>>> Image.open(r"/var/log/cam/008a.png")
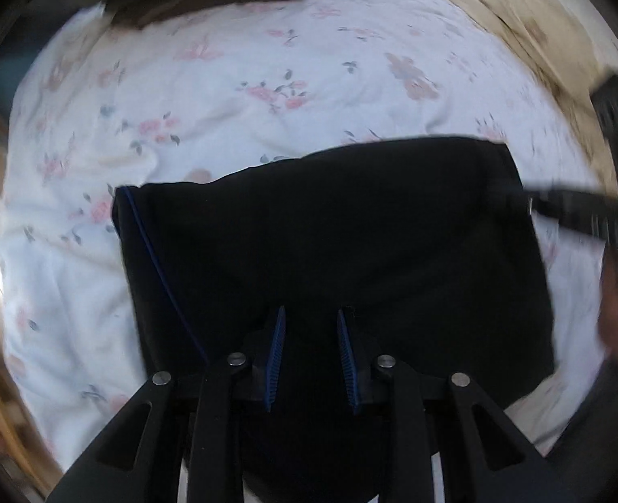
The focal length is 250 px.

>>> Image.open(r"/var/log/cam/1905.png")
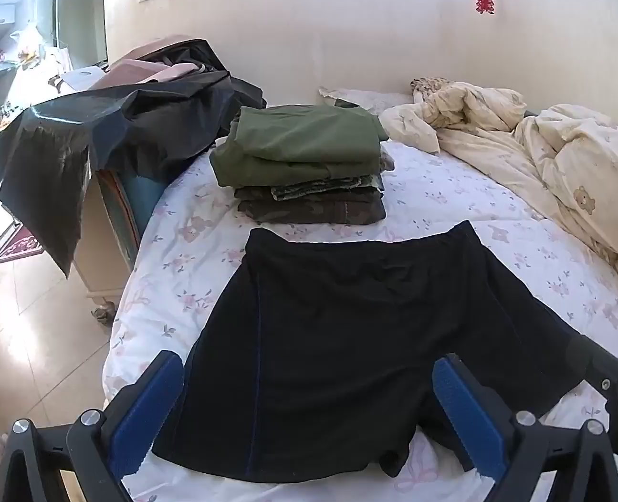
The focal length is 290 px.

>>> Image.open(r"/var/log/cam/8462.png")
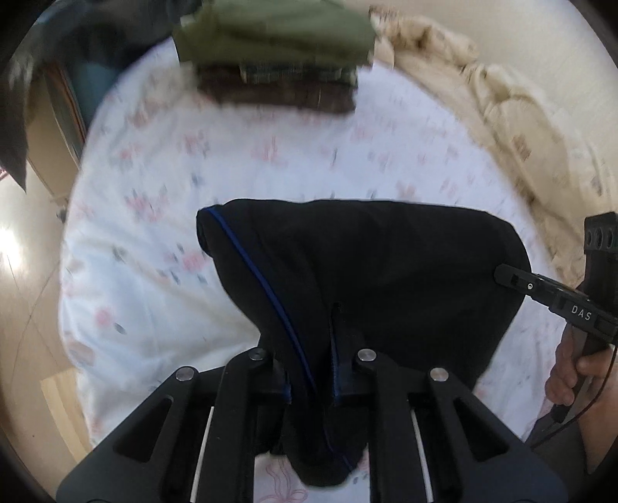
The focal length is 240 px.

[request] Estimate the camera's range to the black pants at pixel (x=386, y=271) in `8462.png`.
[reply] 5.6 inches
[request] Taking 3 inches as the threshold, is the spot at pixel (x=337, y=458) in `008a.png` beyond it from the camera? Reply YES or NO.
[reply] YES
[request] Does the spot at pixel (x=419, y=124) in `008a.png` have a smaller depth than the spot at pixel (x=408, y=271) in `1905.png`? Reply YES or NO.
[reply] YES
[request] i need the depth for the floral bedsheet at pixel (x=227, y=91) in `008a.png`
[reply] 5.9 inches
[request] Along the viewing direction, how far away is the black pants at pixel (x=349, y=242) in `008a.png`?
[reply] 5.0 inches
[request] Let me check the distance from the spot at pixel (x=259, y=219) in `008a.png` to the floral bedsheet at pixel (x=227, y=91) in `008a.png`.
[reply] 4.5 inches
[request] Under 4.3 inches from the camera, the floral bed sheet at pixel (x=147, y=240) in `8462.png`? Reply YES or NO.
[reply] NO
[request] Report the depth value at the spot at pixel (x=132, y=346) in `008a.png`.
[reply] 4.1 inches
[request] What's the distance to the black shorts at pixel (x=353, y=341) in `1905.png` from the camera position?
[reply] 12.6 inches
